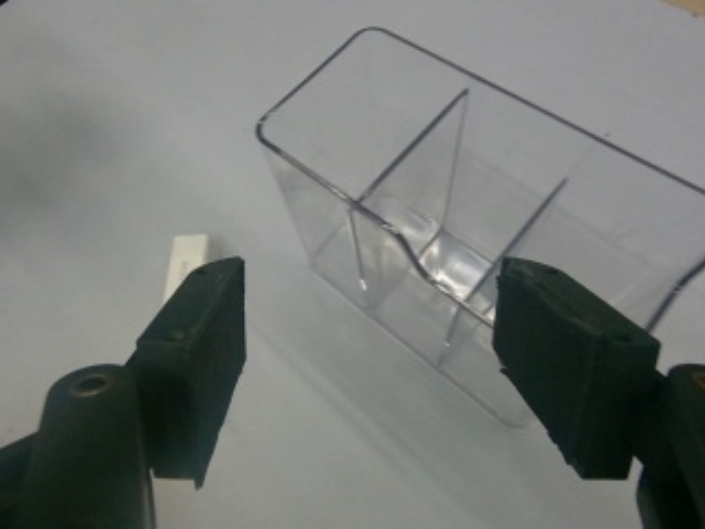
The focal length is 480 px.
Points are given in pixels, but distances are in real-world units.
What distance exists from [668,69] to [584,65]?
1.67 inches

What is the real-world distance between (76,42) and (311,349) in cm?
29.4

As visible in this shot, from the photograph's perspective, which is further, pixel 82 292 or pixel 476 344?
pixel 82 292

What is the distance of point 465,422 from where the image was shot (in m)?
0.21

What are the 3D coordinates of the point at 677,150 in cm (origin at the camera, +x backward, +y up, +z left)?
(-24.9, 5.7, -16.4)

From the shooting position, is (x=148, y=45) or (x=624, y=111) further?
(x=148, y=45)

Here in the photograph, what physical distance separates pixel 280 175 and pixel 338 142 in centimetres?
4.4

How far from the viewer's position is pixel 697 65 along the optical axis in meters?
0.27

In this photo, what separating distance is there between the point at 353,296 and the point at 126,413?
6.66 inches

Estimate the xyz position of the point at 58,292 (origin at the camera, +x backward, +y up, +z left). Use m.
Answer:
(-0.253, -0.015, 0.161)

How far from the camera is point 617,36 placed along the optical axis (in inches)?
11.17

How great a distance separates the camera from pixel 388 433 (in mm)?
207

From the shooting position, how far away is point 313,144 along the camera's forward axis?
18.4 cm

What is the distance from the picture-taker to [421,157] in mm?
196

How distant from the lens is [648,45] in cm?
27.9

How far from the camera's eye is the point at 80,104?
311 mm

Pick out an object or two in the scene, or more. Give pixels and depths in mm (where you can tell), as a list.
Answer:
- box (479, 236): 239 mm
- block (186, 258)

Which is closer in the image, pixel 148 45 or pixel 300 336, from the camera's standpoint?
pixel 300 336
